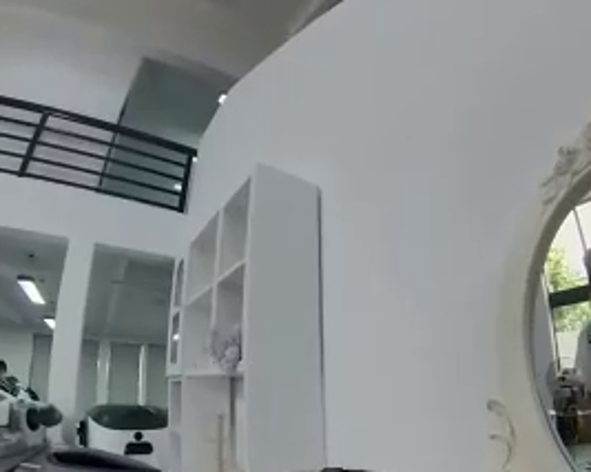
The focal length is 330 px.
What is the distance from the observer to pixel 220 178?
2.529 meters

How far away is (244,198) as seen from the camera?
1.208 m

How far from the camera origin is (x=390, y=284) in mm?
804

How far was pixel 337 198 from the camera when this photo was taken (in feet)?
3.641

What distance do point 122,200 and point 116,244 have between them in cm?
45.2

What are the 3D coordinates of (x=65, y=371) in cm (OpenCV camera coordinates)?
(-184.1, 96.4, 226.2)

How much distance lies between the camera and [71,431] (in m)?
2.012

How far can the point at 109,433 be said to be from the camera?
5.428 feet

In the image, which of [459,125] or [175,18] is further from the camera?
[175,18]

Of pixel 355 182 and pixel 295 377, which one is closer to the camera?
pixel 295 377

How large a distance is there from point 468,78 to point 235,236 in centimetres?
91.6

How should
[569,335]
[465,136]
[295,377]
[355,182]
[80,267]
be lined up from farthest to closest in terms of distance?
1. [80,267]
2. [355,182]
3. [295,377]
4. [465,136]
5. [569,335]

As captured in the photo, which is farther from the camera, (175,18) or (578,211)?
(175,18)

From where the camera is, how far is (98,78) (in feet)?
12.532

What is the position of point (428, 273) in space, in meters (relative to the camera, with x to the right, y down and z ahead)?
(0.297, 0.078, 0.713)

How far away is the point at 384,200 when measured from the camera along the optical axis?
2.977 ft

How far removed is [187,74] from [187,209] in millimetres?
2108

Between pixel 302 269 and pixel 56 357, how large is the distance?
7.870 feet

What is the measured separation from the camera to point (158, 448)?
175.4cm

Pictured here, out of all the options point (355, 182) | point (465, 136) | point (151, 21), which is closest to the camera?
point (465, 136)

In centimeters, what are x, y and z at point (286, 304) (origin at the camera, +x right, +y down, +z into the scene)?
(-2.8, 20.1, 97.7)

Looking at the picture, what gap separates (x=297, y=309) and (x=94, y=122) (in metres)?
3.442

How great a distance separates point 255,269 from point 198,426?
0.856m
